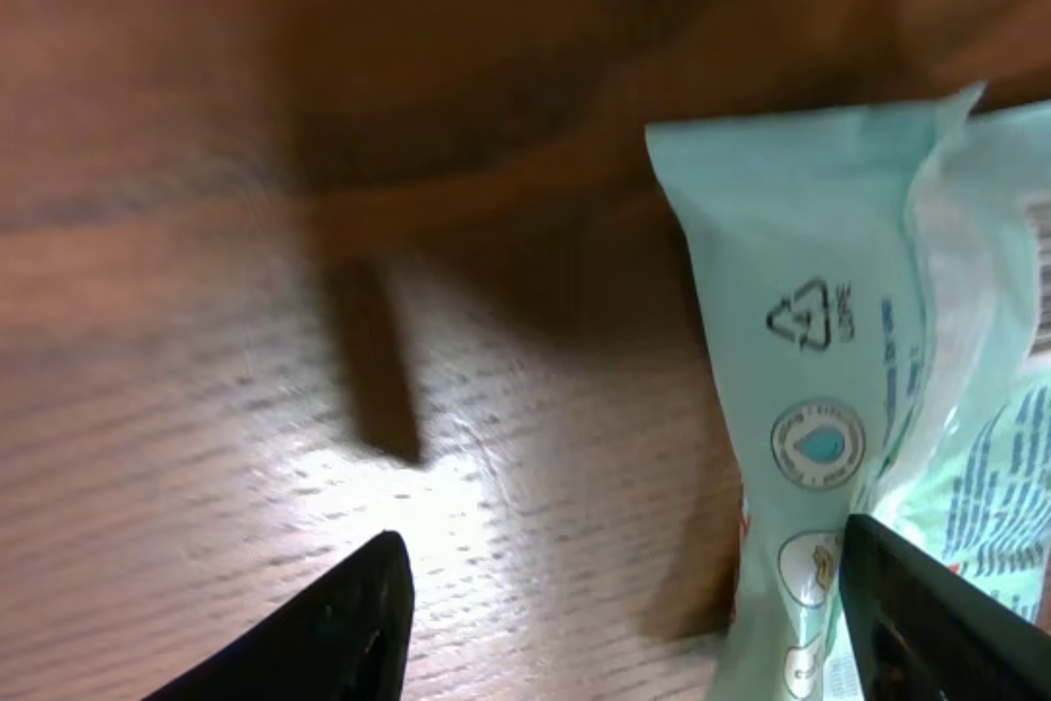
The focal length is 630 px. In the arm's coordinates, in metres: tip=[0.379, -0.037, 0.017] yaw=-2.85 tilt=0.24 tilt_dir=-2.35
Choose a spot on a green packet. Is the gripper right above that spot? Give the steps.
Green packet: at (909, 230)
Spot straight below the gripper: (581, 488)
Offset right in the image ≈ 0.046 m
Offset up in the image ≈ 0.050 m
Image right, in the arm's axes = (cos(yaw), sin(yaw)) = (cos(-2.85), sin(-2.85)) = (-0.958, -0.287)
Image up, in the arm's axes = (-sin(yaw), cos(yaw)) = (0.287, -0.958)
Move = offset right × image right + offset up × image up = 0.046 × (-0.958, -0.287) + 0.050 × (0.287, -0.958) = (-0.030, -0.061) m
New position = tip + move = (0.379, -0.037) + (-0.030, -0.061) = (0.349, -0.098) m
Distance to move = √((-0.030)² + (-0.061)²) = 0.068 m
Lined up (within 0.02 m)? 0.068 ≥ 0.02, so no
